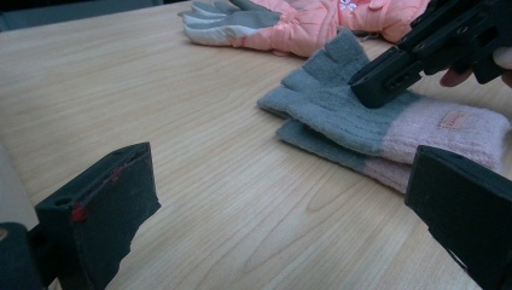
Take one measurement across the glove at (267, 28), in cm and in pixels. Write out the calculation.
Actual size: about 18.7 cm
Edges: (184, 28), (336, 28)
Apparent size = 336 - 184 = 152 px
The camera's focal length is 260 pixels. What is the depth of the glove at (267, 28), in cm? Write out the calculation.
Distance from the camera = focal length * actual size / apparent size = 260 * 18.7 / 152 = 32.0 cm
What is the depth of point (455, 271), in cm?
12.6
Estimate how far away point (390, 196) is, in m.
0.160
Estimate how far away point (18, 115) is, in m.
0.214
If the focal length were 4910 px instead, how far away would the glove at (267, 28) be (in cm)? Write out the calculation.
Distance from the camera = focal length * actual size / apparent size = 4910 * 18.7 / 152 = 604.1 cm
